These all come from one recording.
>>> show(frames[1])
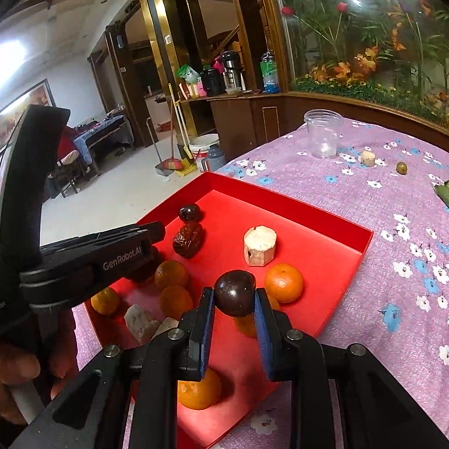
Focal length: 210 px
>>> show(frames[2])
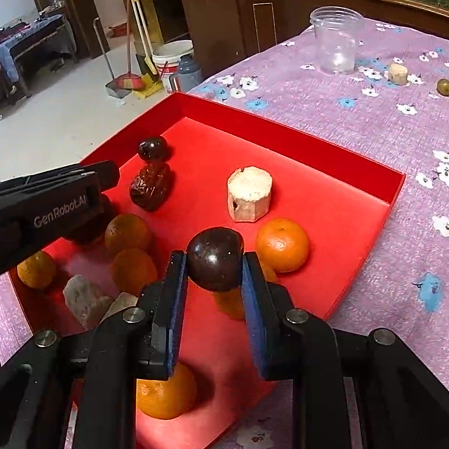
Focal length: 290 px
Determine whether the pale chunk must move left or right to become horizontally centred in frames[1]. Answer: left
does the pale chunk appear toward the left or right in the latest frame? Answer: right
